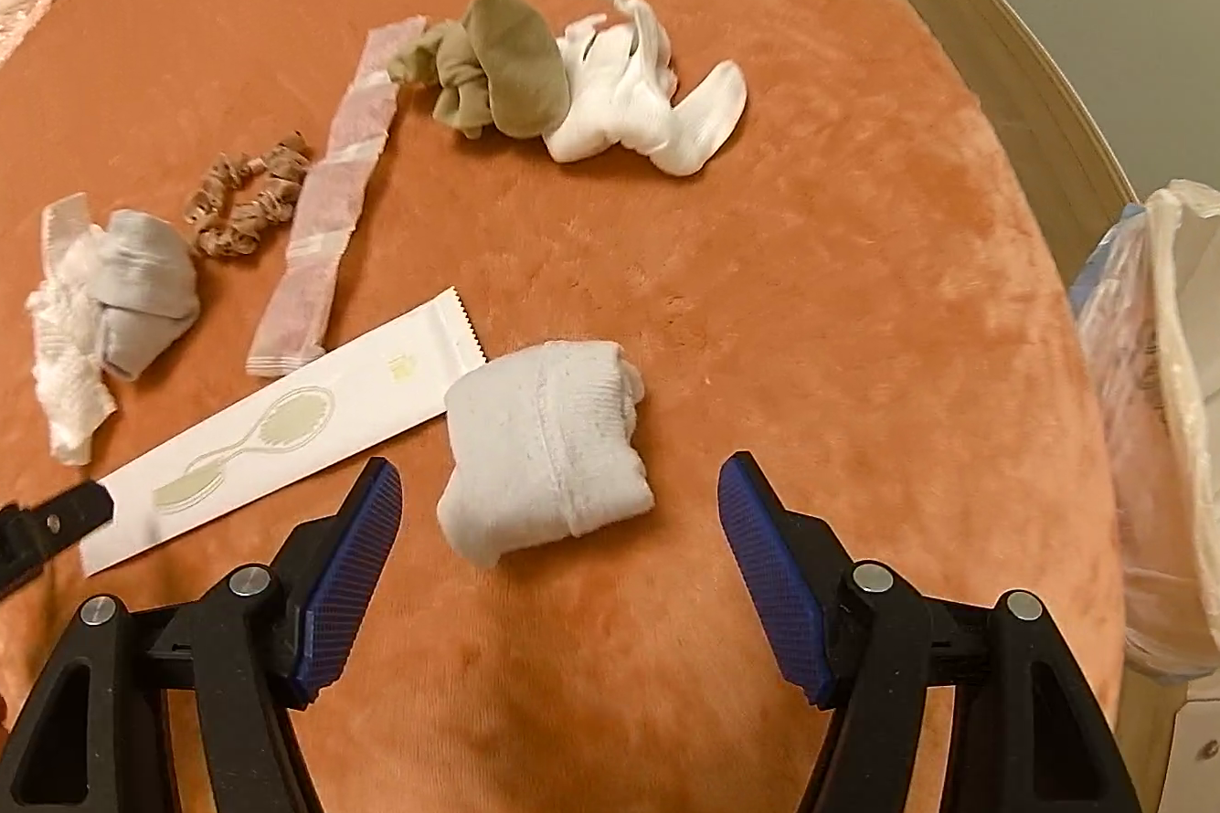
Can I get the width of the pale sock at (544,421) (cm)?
5.2
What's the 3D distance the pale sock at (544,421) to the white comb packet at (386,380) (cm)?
7.6
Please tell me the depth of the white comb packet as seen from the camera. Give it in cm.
19.7
